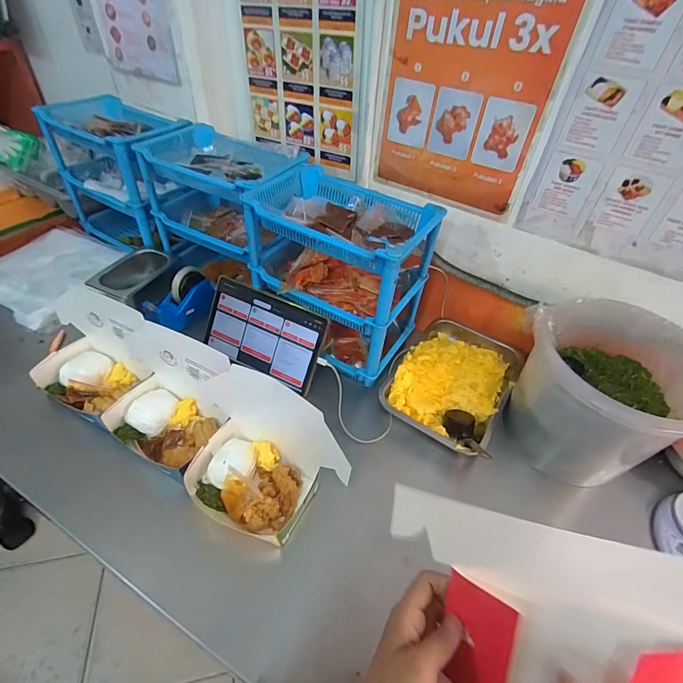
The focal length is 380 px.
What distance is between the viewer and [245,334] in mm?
782

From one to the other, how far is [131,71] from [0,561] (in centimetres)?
154.8

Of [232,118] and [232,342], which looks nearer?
[232,342]

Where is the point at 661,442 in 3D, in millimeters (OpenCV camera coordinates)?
(473, 149, 567)

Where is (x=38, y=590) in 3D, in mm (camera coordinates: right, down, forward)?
(-927, 762, 1174)

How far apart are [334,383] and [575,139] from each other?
56.3 centimetres

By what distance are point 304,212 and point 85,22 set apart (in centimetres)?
93.0

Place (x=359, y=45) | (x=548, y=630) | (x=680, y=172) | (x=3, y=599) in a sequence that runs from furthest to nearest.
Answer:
(x=3, y=599)
(x=359, y=45)
(x=680, y=172)
(x=548, y=630)

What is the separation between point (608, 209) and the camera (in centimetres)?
63.1

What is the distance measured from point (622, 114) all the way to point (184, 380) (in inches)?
31.37

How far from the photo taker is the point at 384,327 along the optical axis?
0.66 meters

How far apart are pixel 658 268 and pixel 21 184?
1.66 meters

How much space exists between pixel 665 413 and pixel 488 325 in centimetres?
35.1

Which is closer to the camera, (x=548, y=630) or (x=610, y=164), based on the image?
(x=548, y=630)

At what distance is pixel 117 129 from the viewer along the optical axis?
0.87 meters

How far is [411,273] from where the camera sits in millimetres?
765

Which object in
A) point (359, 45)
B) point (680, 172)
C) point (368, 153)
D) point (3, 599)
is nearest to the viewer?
point (680, 172)

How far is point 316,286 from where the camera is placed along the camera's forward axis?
28.63 inches

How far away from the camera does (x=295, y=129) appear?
0.85m

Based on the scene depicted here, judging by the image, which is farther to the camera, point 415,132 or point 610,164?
point 415,132

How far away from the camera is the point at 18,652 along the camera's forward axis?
3.525 feet

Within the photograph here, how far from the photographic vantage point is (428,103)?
687mm

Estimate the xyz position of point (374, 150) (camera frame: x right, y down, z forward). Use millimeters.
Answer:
(68, -391, 786)
